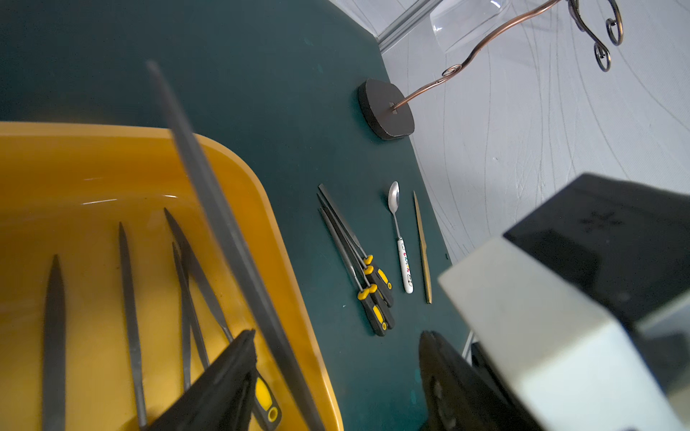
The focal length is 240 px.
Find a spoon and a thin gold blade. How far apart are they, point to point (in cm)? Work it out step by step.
Spoon: at (401, 254), depth ≈ 40.3 cm
Thin gold blade: at (423, 254), depth ≈ 47.0 cm
Difference across the image ≈ 6.0 cm
Depth difference = 47.0 - 40.3 = 6.7 cm
Straight-line distance = √(difference across the image² + depth difference²) = √(6.0² + 6.7²) = 9.0 cm
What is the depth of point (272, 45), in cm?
32.3
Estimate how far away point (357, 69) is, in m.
0.491
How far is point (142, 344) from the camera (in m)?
0.148
